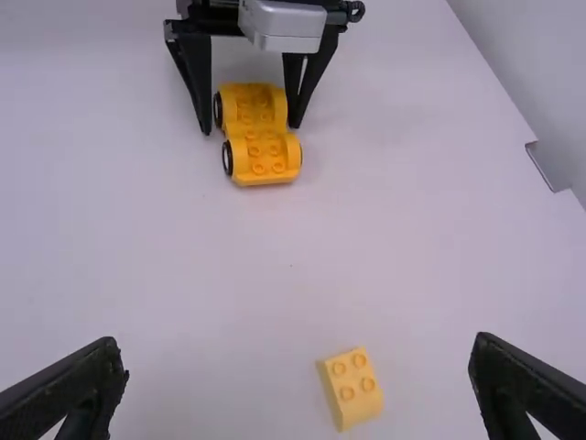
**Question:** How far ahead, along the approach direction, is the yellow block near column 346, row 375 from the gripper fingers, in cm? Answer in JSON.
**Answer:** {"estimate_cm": 9.9}

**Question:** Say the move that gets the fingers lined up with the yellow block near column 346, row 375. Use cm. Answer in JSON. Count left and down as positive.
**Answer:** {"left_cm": -3.3, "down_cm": 12.0}

